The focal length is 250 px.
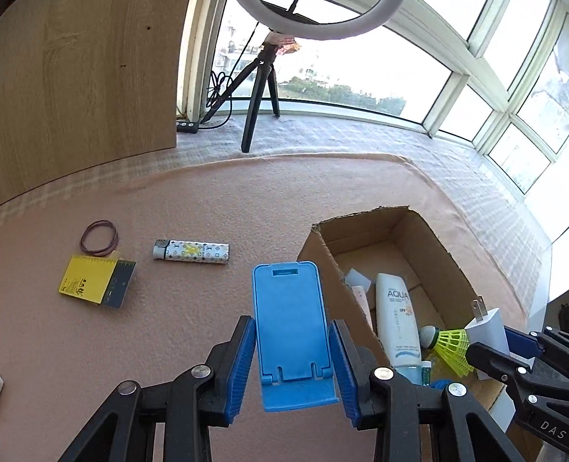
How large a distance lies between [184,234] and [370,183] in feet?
1.096

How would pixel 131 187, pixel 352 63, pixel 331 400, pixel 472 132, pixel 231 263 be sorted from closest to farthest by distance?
pixel 331 400
pixel 231 263
pixel 131 187
pixel 352 63
pixel 472 132

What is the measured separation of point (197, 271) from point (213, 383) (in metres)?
0.187

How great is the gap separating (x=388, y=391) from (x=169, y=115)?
419 millimetres

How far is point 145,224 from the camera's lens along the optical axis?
0.265 meters

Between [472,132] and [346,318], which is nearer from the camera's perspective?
[346,318]

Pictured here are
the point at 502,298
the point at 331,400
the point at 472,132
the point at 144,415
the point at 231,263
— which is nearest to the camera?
the point at 144,415

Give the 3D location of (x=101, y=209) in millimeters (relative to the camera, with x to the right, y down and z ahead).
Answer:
(-235, -34, 262)

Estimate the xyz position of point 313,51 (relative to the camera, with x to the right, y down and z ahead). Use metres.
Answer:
(0.065, -0.444, 0.501)

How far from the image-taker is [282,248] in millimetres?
292

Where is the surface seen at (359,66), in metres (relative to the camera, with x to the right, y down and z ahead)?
(0.202, -0.468, 0.578)

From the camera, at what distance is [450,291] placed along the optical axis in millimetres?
266

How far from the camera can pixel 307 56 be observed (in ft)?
1.668

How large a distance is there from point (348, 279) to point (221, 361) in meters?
0.201

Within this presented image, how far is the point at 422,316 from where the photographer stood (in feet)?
0.883

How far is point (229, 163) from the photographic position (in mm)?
370

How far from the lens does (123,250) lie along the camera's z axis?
0.236 m

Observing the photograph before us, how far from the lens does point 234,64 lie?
393 millimetres

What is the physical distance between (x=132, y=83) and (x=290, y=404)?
409 mm

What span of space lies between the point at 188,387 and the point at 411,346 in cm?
21.7

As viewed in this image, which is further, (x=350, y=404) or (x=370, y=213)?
(x=370, y=213)

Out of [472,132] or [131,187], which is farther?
[472,132]

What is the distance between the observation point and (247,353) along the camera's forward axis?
9.5 centimetres
